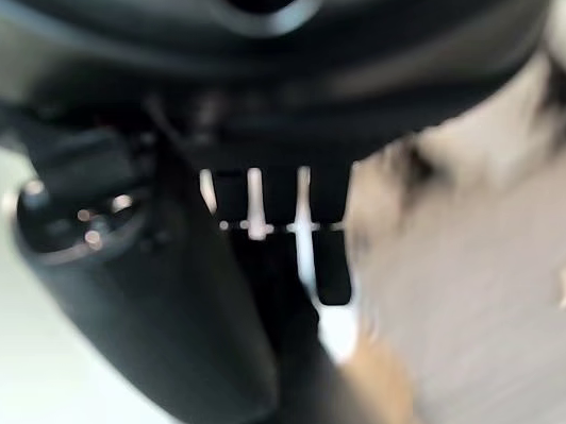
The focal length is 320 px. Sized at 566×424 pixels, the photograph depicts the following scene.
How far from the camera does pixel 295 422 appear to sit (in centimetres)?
9.5

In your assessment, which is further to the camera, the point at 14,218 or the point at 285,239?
the point at 285,239

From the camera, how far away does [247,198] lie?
134 millimetres

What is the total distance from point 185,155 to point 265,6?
30 mm

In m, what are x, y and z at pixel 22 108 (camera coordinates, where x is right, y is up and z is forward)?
(-0.043, 0.017, 0.053)

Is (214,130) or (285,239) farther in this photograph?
(285,239)

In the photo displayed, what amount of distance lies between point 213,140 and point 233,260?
0.030 m

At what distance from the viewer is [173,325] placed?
6.4 cm

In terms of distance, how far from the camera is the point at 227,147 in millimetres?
66

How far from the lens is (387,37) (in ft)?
0.172

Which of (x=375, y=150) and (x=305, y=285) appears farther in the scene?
(x=305, y=285)

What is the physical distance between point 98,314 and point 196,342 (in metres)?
0.020

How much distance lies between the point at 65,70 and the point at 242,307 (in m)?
0.059

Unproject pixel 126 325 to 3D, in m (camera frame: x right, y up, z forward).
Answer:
(-0.030, -0.022, 0.060)

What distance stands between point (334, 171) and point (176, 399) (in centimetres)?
8.1

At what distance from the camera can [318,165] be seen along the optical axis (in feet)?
0.248

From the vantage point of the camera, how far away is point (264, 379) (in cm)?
8.7

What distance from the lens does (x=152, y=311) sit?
0.199ft

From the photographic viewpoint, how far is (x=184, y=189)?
63mm

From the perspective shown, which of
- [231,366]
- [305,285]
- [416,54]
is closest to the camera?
[416,54]

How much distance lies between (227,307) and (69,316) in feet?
0.102

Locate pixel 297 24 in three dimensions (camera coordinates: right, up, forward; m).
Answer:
(0.002, 0.029, 0.050)

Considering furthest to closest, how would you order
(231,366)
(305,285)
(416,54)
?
(305,285)
(231,366)
(416,54)
